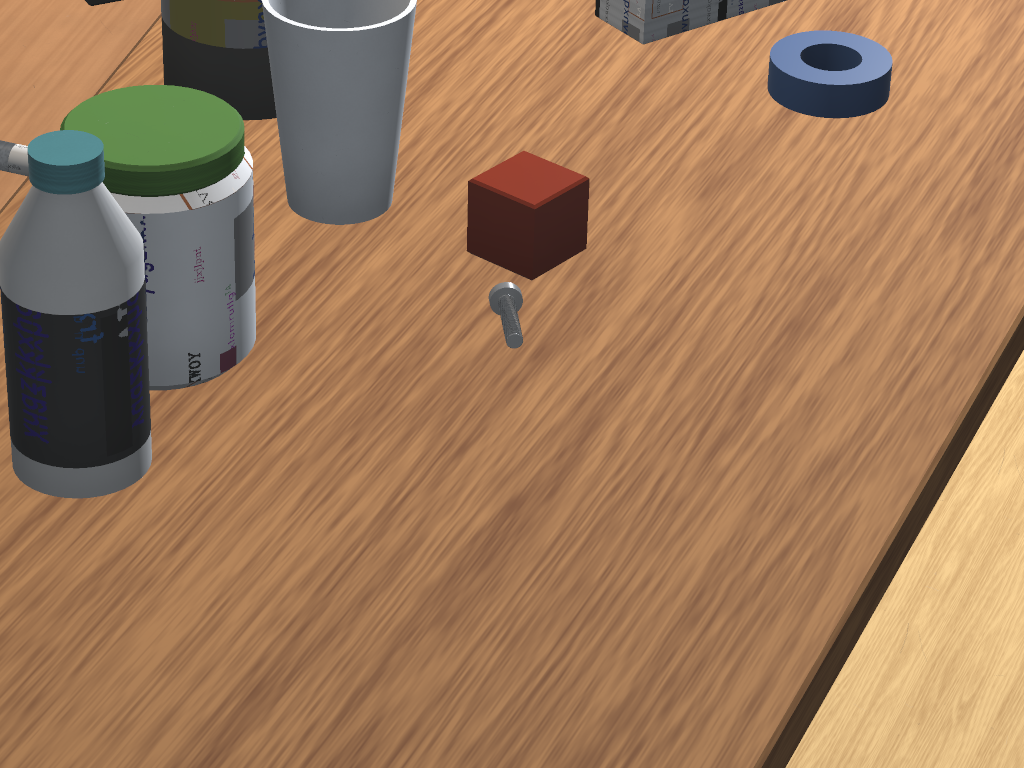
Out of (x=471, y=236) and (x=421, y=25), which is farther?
(x=421, y=25)

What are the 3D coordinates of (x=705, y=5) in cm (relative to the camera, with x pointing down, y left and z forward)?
(-20.2, -10.3, 170.9)

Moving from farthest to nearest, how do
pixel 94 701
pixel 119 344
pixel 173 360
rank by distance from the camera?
1. pixel 173 360
2. pixel 119 344
3. pixel 94 701

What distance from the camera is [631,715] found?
1.207m

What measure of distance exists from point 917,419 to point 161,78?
473mm

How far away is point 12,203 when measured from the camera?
5.023 feet

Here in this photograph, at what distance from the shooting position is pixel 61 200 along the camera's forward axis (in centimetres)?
126.4

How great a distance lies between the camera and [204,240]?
1355 millimetres

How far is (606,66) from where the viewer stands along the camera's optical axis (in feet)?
5.487

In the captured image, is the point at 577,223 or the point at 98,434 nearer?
the point at 98,434

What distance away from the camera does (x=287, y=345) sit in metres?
1.427

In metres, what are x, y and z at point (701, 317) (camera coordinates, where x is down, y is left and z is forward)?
(-0.030, -0.086, 1.458)

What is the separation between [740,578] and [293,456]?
7.94 inches

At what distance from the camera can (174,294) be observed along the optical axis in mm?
1362

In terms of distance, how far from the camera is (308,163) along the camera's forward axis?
1504 mm

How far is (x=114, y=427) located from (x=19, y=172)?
276 mm

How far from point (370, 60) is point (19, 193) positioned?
0.638ft
